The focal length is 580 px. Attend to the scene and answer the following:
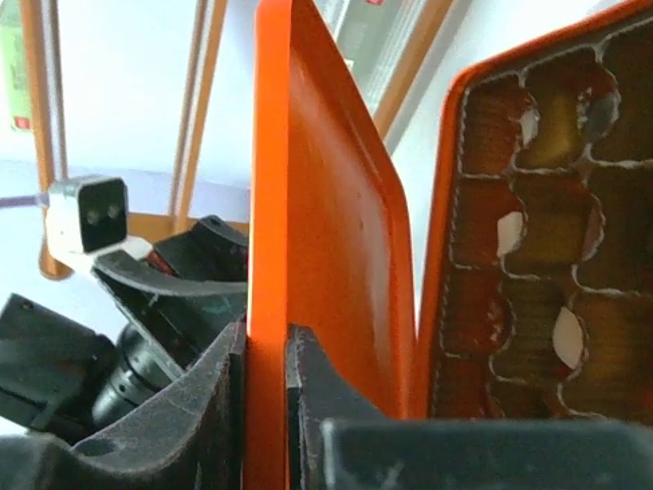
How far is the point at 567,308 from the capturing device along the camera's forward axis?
0.254m

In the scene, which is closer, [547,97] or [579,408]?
[579,408]

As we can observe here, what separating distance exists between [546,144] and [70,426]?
321 mm

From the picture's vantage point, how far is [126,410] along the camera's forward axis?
35.7 cm

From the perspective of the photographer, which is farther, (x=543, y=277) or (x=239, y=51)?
(x=239, y=51)

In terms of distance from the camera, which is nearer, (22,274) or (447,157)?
(447,157)

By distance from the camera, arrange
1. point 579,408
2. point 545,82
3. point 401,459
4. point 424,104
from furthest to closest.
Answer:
point 424,104 > point 545,82 > point 579,408 > point 401,459

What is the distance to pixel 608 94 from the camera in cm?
24.1

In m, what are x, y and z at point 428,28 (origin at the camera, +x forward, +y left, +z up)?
(0.395, -0.067, 0.143)

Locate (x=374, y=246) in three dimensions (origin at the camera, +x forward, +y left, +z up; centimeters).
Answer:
(25.6, -2.1, -0.1)

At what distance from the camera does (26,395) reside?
1.135 feet

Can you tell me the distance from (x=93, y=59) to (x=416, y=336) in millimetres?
614

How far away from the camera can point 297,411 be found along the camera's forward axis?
0.283ft

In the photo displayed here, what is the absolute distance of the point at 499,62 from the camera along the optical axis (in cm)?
25.4

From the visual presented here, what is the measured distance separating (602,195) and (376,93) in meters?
0.333

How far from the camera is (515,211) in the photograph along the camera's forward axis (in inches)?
10.96

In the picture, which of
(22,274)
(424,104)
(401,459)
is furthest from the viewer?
(22,274)

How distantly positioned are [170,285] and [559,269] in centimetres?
18.5

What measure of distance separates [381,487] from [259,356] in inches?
3.33

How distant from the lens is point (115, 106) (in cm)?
82.2

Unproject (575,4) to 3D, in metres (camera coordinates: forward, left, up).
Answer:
(0.292, -0.121, 0.117)

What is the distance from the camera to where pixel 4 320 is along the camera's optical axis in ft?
1.102

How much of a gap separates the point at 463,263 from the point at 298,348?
183 millimetres
